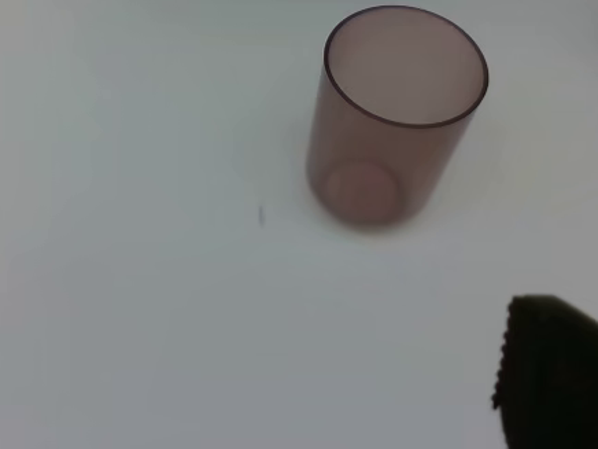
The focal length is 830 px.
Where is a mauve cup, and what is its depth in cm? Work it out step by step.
Location: (402, 85)
Endpoints: (381, 222), (415, 8)
Size in the image = sqrt((415 - 381)^2 + (222 - 8)^2) = 217 px
Actual size: about 10.3 cm
Distance from the camera = focal length * actual size / size in the image = 830 * 10.3 / 217 = 39.4 cm
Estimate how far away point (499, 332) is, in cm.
38.0
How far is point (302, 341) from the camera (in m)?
0.374
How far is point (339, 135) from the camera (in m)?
0.357
